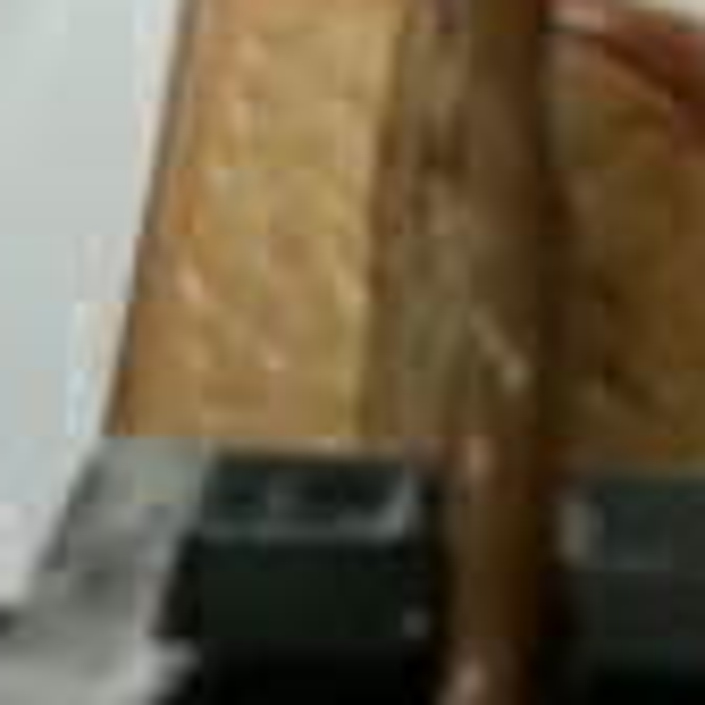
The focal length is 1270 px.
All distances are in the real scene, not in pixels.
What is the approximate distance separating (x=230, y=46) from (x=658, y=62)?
0.137ft

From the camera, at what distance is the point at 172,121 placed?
126mm

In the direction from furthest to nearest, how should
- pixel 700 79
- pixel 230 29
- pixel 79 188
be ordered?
pixel 79 188 > pixel 230 29 > pixel 700 79

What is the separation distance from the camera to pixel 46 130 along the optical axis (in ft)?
0.52

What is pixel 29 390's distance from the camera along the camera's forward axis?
0.16m

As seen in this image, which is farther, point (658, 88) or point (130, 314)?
point (130, 314)

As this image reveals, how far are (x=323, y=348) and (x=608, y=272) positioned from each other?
0.03 meters

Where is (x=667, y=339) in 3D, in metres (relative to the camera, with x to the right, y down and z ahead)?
(0.026, -0.001, 0.103)

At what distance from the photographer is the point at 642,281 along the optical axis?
0.10 metres

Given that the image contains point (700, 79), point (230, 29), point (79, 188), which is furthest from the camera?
point (79, 188)

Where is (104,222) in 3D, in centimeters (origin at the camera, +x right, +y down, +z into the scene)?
(-3.0, -1.6, 15.6)

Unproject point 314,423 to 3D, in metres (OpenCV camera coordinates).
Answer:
(-0.004, 0.007, 0.122)

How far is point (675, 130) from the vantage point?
102 mm

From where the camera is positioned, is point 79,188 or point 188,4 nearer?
point 188,4

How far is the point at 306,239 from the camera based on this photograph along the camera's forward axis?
0.12 m

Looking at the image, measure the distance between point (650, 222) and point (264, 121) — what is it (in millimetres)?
39

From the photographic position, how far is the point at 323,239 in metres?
0.12

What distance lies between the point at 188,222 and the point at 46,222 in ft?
0.13

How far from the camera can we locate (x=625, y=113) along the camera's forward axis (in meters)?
0.10

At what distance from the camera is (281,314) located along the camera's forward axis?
0.12 metres

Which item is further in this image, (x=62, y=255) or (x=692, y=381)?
(x=62, y=255)

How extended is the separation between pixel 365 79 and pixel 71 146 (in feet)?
0.17
